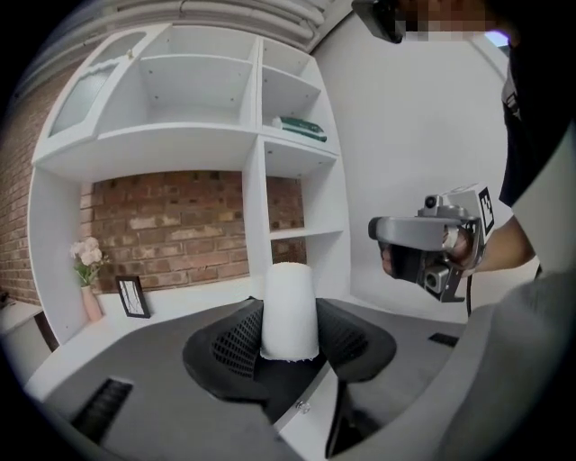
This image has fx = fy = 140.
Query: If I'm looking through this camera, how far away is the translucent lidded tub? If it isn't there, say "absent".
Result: absent
Query: Of the two, the spot at pixel (x=298, y=167) and the cylinder, which one is farther back? If it isn't there, say "absent".
Result: the spot at pixel (x=298, y=167)
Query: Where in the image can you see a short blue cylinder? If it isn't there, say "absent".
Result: absent
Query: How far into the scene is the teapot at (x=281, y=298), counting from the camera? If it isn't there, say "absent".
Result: absent
